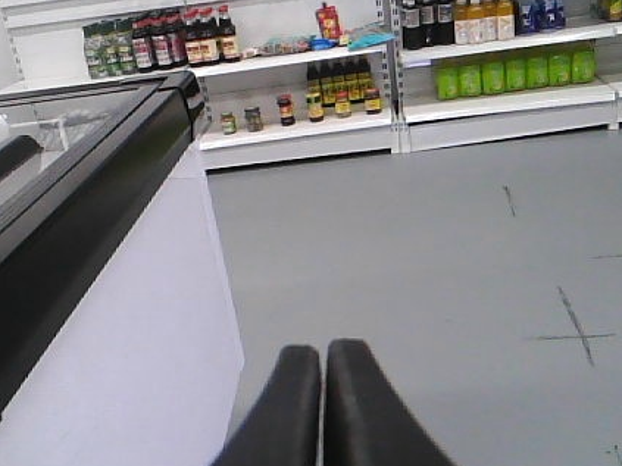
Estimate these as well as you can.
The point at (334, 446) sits 11 cm from the camera.
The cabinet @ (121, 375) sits 72 cm from the camera.
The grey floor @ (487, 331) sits 183 cm from the camera.
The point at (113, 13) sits 349 cm from the camera.
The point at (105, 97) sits 101 cm from the camera.
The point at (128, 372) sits 74 cm from the camera.
